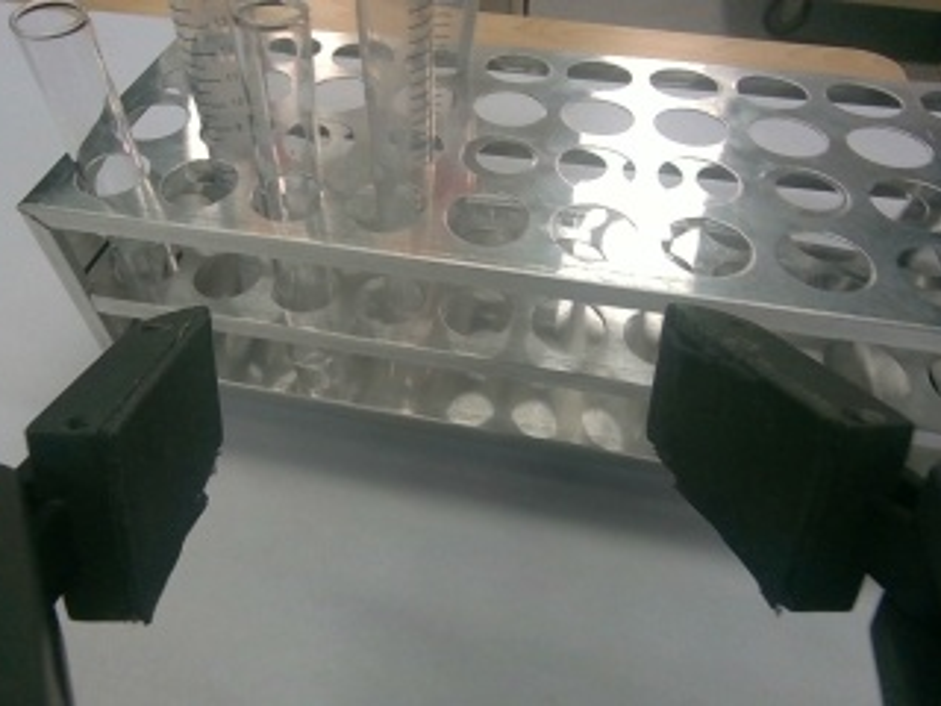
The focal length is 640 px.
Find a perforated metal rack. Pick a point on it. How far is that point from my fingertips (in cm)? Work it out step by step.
Where the fingertips would meet: pixel (441, 389), depth ≈ 11.2 cm
Perforated metal rack: pixel (786, 198), depth ≈ 15.1 cm
Forward = object depth − fingertip depth = 15.1 − 11.2 = 3.9 cm
Right of the fingertips ≈ 8.5 cm
Down from the fingertips ≈ -4.3 cm
Total distance = √(forward² + right² + down²) = √(3.9² + 8.5² + (-4.3)²) = 10.3 cm
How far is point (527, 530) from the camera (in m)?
0.174
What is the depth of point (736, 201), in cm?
14.6
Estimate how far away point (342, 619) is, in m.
0.160
